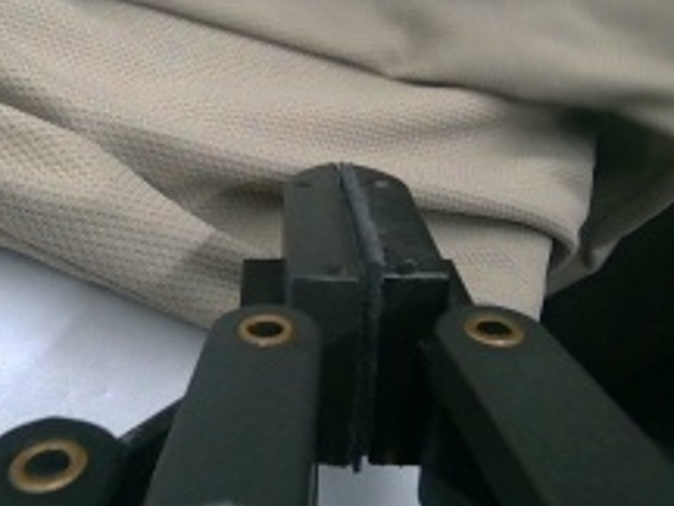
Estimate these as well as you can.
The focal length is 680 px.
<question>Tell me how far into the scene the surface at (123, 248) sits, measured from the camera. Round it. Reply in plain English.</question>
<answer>The depth is 0.10 meters.</answer>
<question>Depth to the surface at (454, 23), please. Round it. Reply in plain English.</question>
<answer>0.15 meters or so.</answer>
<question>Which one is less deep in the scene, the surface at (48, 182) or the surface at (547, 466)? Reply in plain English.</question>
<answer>The nearer one is the surface at (547, 466).</answer>
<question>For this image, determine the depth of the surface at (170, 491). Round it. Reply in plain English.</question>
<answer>Maybe 0.05 meters.</answer>
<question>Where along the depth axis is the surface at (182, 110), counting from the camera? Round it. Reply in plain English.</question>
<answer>Close to 0.12 meters.</answer>
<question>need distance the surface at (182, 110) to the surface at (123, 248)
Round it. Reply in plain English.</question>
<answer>About 0.03 meters.</answer>
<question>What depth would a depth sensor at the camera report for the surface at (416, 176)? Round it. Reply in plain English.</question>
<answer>0.13 meters from the camera.</answer>
